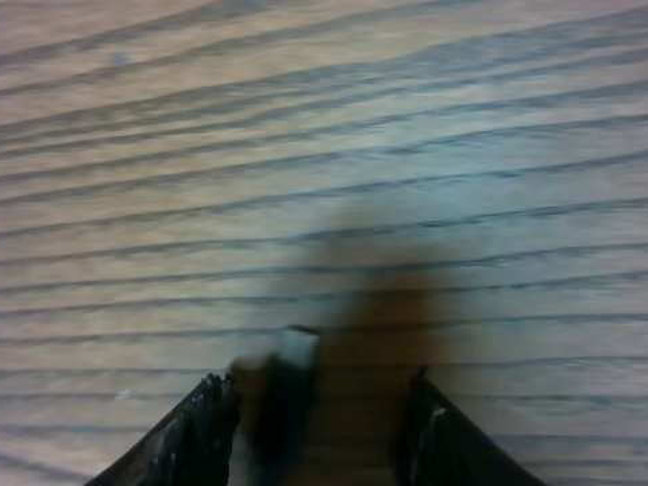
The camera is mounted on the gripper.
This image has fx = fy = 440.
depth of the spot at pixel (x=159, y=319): 10.8 cm.
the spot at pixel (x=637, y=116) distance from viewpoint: 9.8 cm.
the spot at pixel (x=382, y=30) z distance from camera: 10.8 cm.
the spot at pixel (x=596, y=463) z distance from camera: 9.2 cm.
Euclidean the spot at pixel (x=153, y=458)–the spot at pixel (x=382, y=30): 10.3 cm.
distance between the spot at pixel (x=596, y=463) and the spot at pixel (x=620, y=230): 5.1 cm.
